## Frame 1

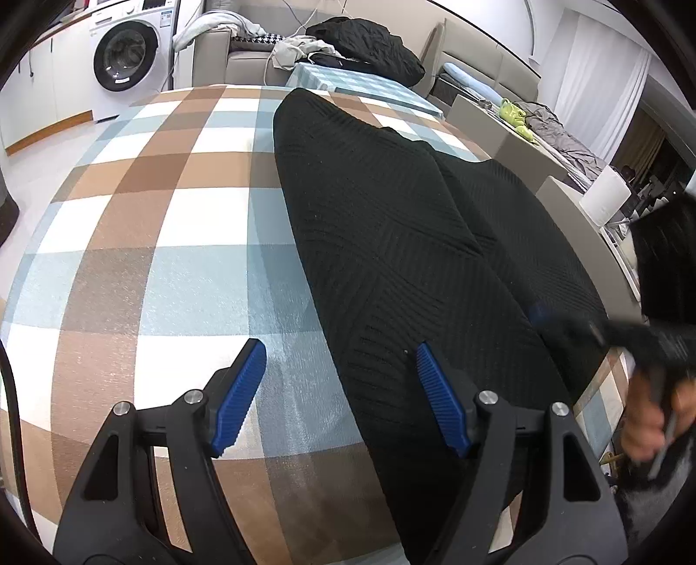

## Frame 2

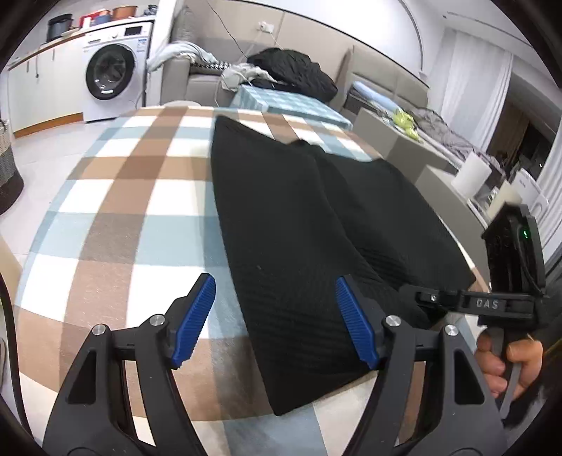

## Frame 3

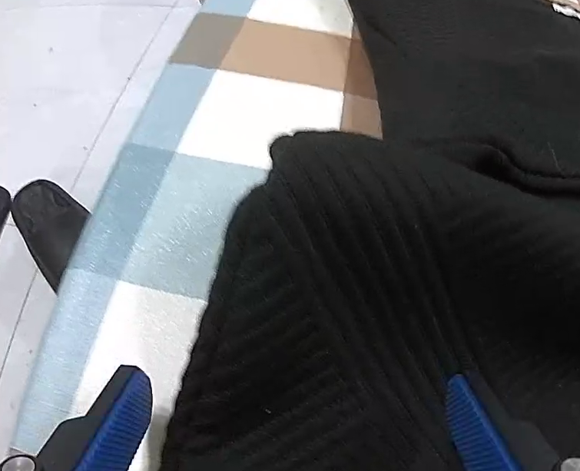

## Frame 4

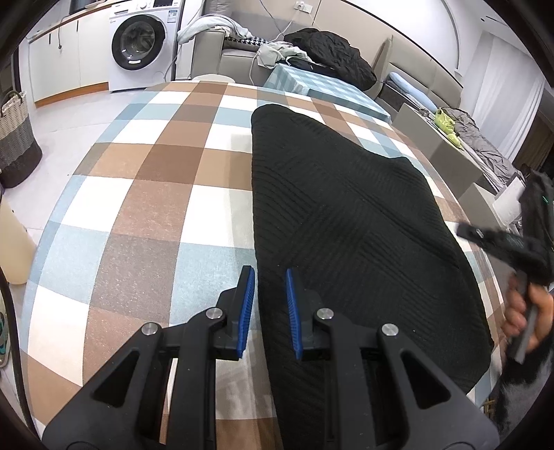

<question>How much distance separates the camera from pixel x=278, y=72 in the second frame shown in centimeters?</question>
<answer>Close to 154.4 cm.</answer>
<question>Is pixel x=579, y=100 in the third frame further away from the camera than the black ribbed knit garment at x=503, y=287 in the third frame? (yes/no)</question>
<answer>yes</answer>
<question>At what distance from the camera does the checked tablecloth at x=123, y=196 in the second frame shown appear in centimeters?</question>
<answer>It's about 21.8 cm away.</answer>
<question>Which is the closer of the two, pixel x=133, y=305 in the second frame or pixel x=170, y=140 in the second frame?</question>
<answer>Going with pixel x=133, y=305 in the second frame.</answer>
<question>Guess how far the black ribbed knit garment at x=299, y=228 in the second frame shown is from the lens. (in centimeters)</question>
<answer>About 22.1 cm from the camera.</answer>
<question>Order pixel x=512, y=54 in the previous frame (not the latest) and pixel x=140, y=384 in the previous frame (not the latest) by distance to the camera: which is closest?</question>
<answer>Looks like pixel x=140, y=384 in the previous frame (not the latest).</answer>
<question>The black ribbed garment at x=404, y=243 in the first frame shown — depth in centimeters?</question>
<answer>The depth is 16.6 cm.</answer>
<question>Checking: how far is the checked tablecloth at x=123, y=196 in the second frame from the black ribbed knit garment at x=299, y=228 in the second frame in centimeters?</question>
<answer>Straight line: 21.6 cm.</answer>
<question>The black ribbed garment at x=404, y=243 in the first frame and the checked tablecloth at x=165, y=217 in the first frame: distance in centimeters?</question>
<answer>I'd say 17.8 cm.</answer>
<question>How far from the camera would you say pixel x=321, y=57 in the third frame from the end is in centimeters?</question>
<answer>Maybe 236.0 cm.</answer>
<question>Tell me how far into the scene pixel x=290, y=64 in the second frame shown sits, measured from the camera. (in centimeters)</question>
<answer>That's 161.5 cm.</answer>
